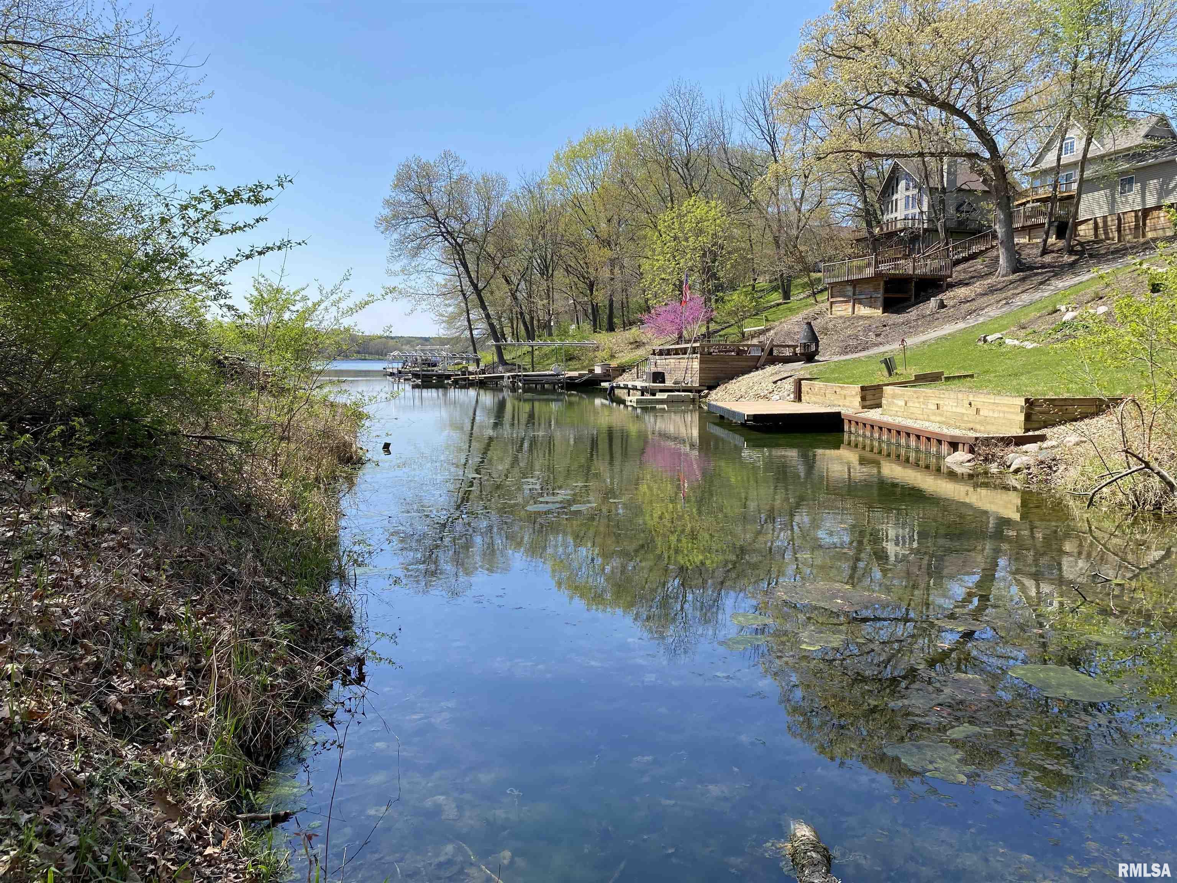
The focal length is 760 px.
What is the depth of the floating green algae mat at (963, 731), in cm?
523.0
